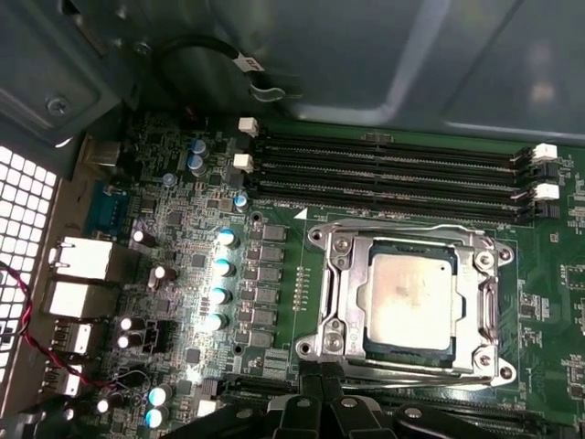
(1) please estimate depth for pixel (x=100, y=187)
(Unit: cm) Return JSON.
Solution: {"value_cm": 18.5}
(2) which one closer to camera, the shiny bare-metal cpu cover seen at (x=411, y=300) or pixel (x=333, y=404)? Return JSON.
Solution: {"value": "pixel (x=333, y=404)"}
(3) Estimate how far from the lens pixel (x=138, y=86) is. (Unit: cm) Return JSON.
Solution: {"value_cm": 16.6}
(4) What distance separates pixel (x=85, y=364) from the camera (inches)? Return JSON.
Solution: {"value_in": 6.4}
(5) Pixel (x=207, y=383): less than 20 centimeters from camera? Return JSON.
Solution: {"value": true}
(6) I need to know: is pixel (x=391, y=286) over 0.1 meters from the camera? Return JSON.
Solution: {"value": true}
